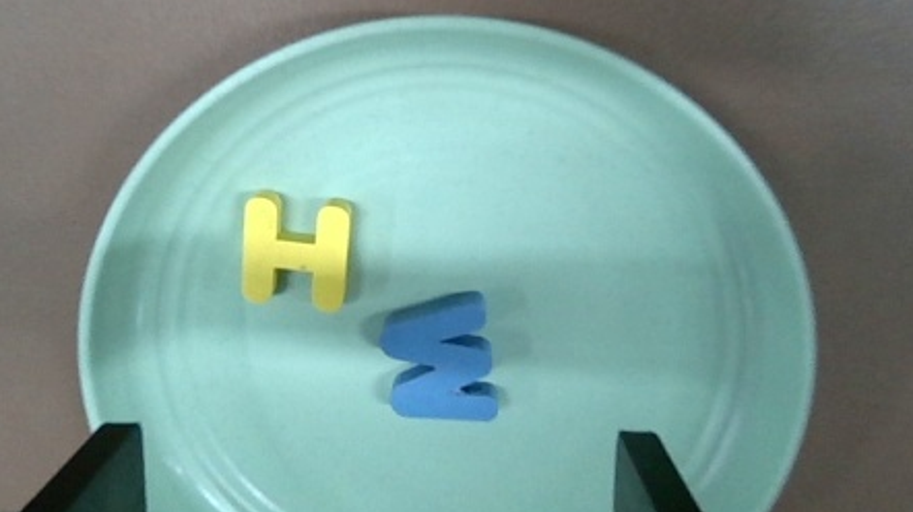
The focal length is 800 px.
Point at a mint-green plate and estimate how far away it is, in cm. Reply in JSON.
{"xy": [674, 199], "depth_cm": 21.8}
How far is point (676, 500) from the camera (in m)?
0.123
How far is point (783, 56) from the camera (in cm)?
21.9
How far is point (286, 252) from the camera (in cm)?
22.6
